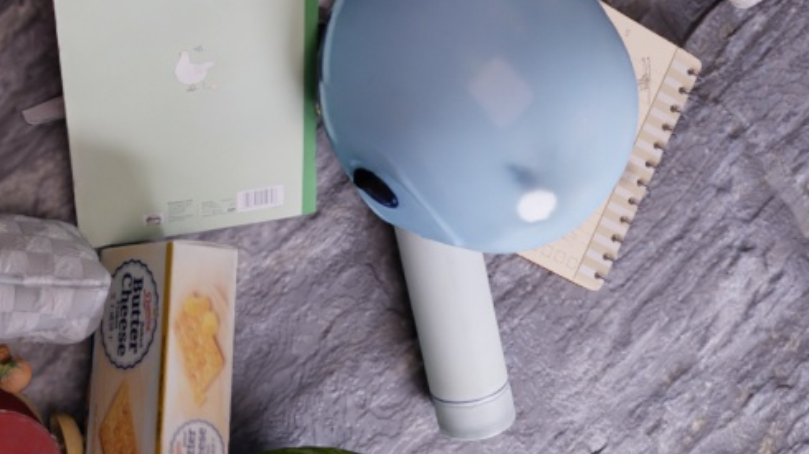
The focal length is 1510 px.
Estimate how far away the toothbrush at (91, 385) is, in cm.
114.2
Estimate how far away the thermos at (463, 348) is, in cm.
123.0
